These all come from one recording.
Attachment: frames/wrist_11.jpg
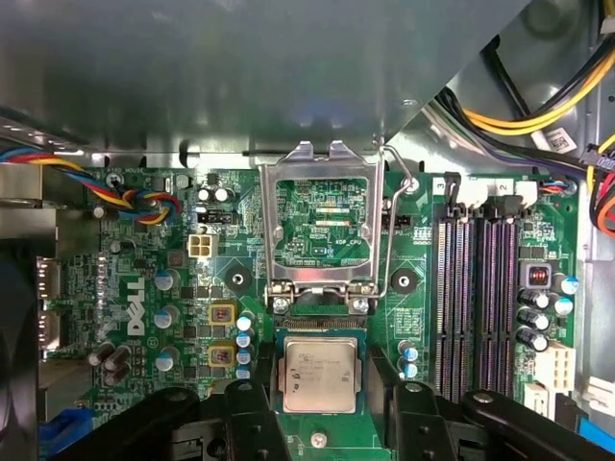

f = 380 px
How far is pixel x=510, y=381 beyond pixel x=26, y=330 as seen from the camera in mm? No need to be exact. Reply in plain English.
Close to 49 millimetres.
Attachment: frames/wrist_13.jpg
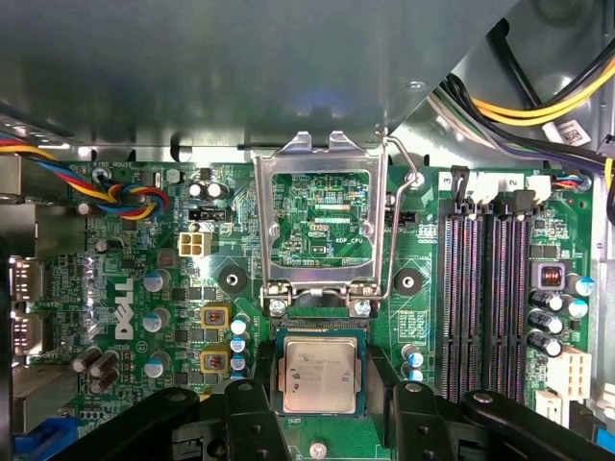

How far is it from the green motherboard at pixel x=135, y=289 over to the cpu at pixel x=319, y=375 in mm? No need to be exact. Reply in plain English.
They're about 86 millimetres apart.
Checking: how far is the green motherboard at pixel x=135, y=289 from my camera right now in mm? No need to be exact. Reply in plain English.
It's roughly 162 millimetres from the lens.
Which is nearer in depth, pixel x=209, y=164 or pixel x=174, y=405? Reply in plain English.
Pixel x=174, y=405 is closer.
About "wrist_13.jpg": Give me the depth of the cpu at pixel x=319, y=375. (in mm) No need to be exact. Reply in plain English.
It's about 157 millimetres away.
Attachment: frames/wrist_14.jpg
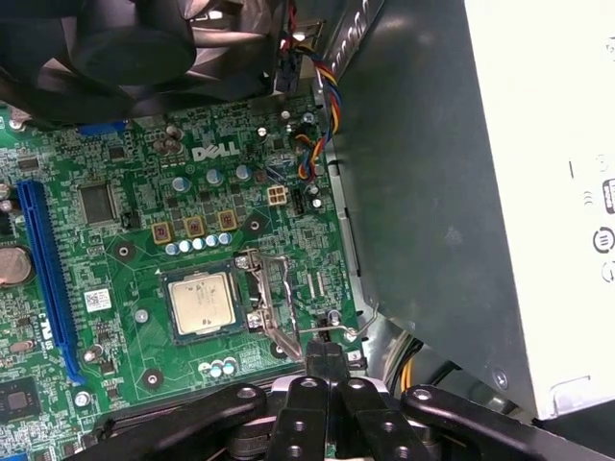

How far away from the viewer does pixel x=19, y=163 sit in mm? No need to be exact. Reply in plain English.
Maybe 205 millimetres.
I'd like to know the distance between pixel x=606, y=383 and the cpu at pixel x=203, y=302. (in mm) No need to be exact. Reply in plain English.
It's about 180 millimetres.
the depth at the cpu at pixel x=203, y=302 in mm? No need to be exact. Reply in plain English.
215 millimetres.
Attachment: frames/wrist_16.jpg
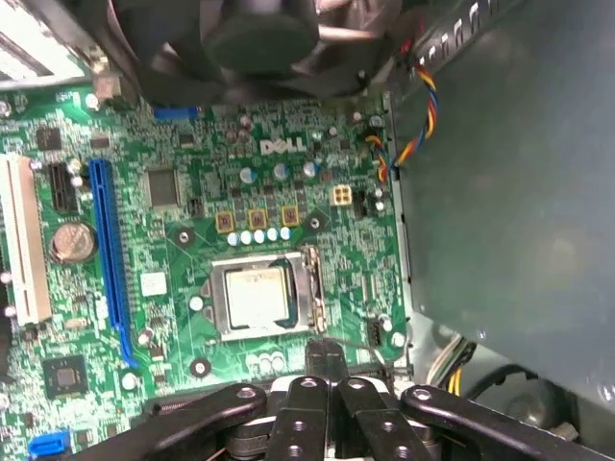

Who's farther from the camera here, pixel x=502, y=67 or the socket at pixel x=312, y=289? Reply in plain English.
That would be the socket at pixel x=312, y=289.
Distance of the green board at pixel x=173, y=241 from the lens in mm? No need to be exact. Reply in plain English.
The depth is 214 millimetres.
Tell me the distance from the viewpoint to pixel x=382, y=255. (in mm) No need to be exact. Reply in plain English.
Looks like 231 millimetres.
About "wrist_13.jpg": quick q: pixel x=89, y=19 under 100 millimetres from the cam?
yes
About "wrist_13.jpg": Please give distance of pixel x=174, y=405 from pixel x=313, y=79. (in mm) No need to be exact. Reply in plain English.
Roughly 87 millimetres in a straight line.
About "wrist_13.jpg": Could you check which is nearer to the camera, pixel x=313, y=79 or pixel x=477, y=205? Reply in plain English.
Pixel x=313, y=79 sits closer.
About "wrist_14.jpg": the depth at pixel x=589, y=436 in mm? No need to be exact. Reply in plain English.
212 millimetres.
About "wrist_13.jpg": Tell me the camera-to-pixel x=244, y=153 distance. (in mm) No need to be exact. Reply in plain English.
It's roughly 165 millimetres from the lens.
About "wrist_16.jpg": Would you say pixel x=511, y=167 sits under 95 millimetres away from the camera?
no
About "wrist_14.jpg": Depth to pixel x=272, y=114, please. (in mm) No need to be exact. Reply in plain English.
About 224 millimetres from the camera.
